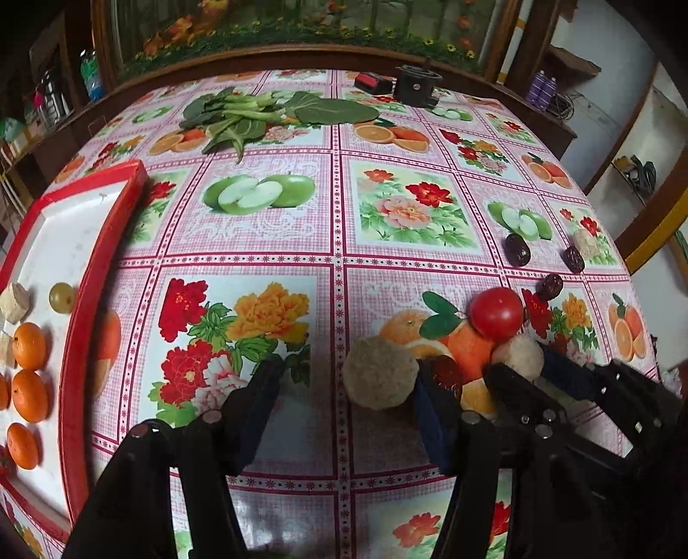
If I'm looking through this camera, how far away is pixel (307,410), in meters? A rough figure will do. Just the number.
0.12
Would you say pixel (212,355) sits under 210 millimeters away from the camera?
yes
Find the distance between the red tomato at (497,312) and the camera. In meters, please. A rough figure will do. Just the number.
0.12
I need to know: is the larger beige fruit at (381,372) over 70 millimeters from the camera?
yes
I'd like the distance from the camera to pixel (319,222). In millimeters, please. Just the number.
170
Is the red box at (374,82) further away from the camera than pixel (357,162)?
yes
